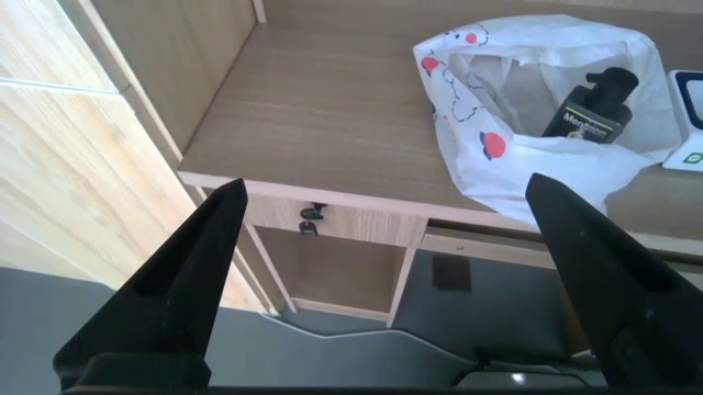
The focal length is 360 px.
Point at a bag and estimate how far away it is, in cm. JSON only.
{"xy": [503, 66], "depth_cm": 53.8}
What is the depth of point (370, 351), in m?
1.009
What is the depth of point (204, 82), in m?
0.490
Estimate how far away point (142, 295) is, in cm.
8.0
